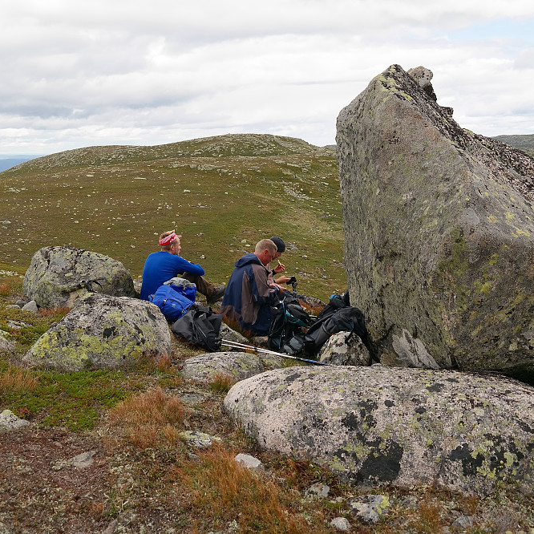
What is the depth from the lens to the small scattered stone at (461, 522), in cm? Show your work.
Edge pixels: (452, 523), (473, 523)
Physical span across the line of sight ≈ 25.5 cm
Span in pixels = 473 - 452 = 21 px
Focal length ≈ 440 px
Depth = focal length * physical span / span in pixels = 440 * 25.5 / 21 = 534.3 cm
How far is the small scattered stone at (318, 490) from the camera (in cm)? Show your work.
Edge pixels: (304, 491), (329, 490)
Physical span across the line of sight ≈ 33.5 cm
Span in pixels = sqrt((329 - 304)^2 + (491 - 490)^2) = 25 px
Depth = focal length * physical span / span in pixels = 440 * 33.5 / 25 = 589.6 cm
